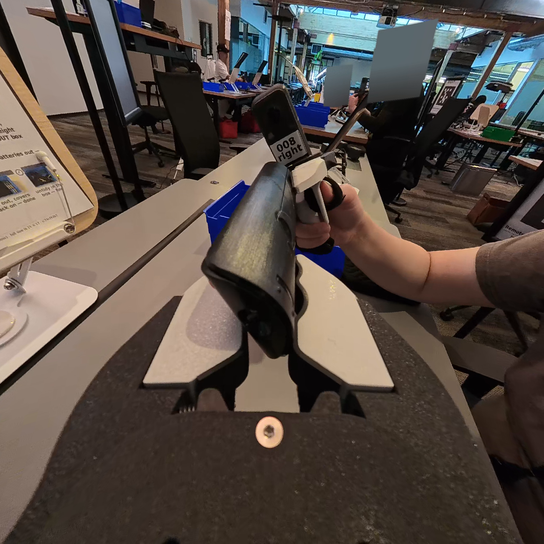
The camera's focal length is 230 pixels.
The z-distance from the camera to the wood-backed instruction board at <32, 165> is 270 millimeters.
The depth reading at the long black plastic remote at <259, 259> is 70 millimeters.
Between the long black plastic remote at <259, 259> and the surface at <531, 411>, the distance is 457 millimeters.
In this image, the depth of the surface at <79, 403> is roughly 57 millimeters.
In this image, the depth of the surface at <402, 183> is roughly 1858 millimeters.
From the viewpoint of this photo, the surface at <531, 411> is 301 millimeters away.
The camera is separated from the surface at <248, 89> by 4487 millimeters.
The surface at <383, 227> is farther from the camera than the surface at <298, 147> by 452 millimeters.
